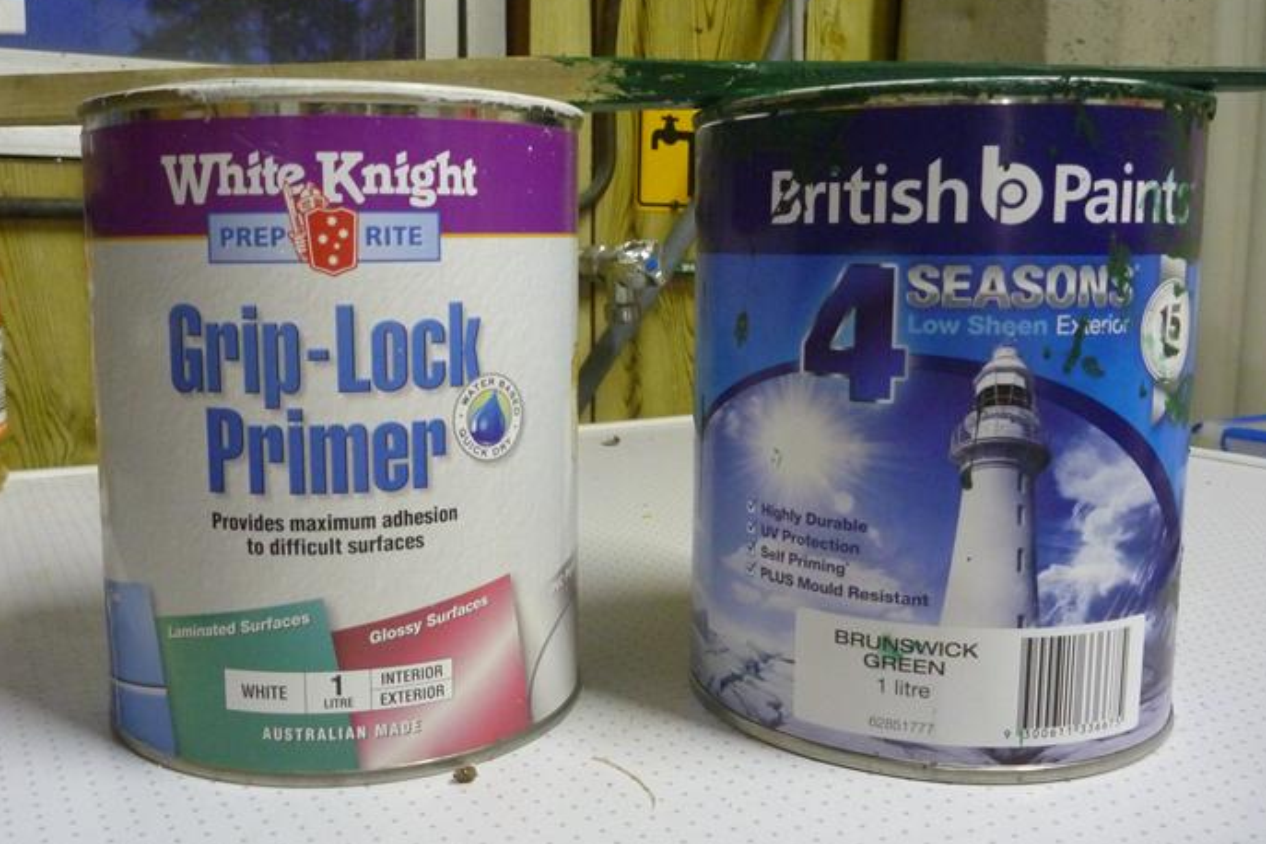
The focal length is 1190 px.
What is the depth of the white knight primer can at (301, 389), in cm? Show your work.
Edges: (332, 80), (332, 782)
True size ≈ 16.2 cm
Size in pixels = 782 - 80 = 702 px
Distance from the camera = focal length * true size / size in pixels = 1190 * 16.2 / 702 = 27.5 cm
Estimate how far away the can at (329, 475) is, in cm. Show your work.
Edges: (329, 80), (329, 782)
True size ≈ 16.2 cm
Size in pixels = 782 - 80 = 702 px
Distance from the camera = focal length * true size / size in pixels = 1190 * 16.2 / 702 = 27.5 cm
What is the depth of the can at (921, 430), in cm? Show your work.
Edges: (951, 80), (951, 780)
True size ≈ 16.2 cm
Size in pixels = 780 - 80 = 700 px
Distance from the camera = focal length * true size / size in pixels = 1190 * 16.2 / 700 = 27.5 cm
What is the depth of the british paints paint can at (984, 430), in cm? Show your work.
Edges: (955, 80), (955, 780)
True size ≈ 16.2 cm
Size in pixels = 780 - 80 = 700 px
Distance from the camera = focal length * true size / size in pixels = 1190 * 16.2 / 700 = 27.5 cm
